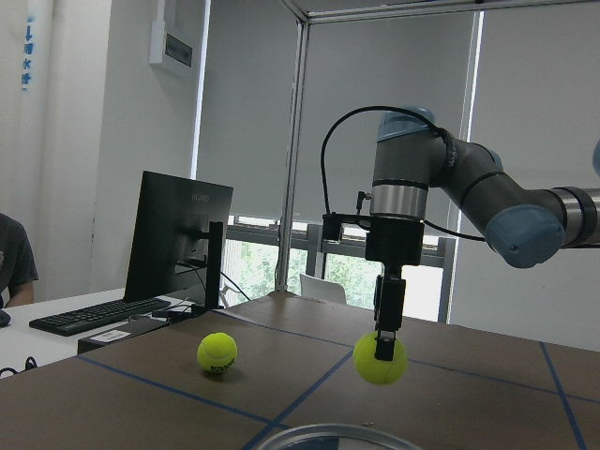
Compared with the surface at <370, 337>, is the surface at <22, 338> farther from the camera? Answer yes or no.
Yes
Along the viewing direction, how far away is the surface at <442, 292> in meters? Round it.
Approximately 2.6 m
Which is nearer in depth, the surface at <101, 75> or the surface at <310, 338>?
The surface at <310, 338>
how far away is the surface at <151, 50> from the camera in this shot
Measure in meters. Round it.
Approximately 2.5 m
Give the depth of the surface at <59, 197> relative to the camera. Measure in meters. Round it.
Approximately 2.3 m
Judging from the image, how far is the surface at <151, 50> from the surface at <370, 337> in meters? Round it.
Approximately 2.5 m
